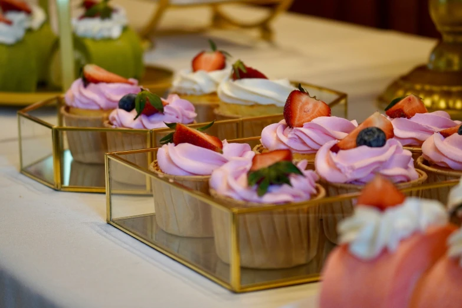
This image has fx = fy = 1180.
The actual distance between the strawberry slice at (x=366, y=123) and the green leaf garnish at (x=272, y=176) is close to 96mm.
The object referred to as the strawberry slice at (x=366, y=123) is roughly 41mm long.
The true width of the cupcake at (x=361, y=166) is 61mm.
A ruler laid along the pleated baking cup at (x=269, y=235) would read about 61mm.
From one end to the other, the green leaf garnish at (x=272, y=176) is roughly 30mm.
